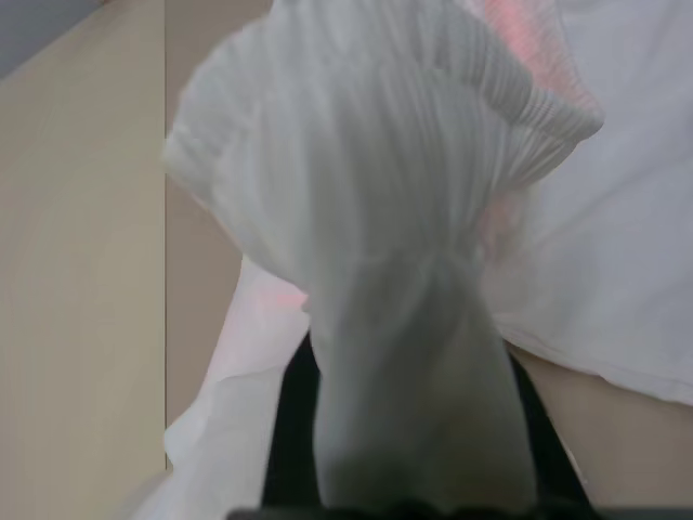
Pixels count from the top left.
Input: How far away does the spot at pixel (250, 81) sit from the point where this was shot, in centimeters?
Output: 9.5
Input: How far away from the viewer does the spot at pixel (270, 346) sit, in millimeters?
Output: 194
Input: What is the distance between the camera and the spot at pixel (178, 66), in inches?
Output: 16.2
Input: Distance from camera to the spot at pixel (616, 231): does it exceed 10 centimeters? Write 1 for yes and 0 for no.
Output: 1
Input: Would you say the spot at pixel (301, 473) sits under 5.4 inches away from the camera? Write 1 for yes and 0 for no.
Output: 1
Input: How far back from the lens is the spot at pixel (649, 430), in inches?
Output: 6.0
